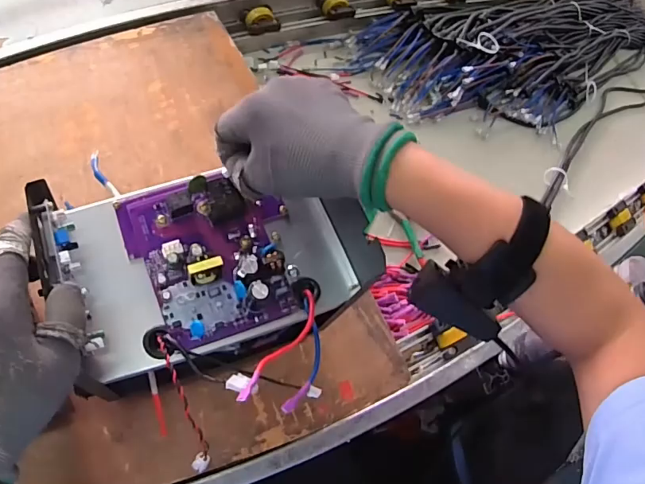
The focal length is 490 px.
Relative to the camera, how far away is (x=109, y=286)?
14.04 inches

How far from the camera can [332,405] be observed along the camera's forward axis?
487 millimetres

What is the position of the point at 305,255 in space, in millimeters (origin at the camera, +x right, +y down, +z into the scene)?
(-14, 11, 412)

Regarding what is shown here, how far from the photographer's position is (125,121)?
0.56 meters

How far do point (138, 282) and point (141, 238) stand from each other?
36 millimetres

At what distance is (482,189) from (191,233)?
0.22 m

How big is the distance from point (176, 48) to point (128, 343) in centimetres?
45.5

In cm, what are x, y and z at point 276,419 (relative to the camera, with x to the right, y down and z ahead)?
(-3.9, 18.0, 47.0)

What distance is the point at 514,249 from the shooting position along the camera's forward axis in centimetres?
28.2

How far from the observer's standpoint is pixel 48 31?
579mm

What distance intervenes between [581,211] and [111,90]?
0.79 meters

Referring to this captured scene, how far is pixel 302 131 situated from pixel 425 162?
0.08m

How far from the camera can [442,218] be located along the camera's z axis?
28.9 cm

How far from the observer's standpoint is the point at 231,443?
0.45m

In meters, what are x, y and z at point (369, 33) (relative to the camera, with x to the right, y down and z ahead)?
(0.096, -0.357, 0.798)

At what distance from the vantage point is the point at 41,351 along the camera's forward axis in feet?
0.77

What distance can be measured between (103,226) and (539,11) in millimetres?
1049

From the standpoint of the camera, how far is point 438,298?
1.070ft
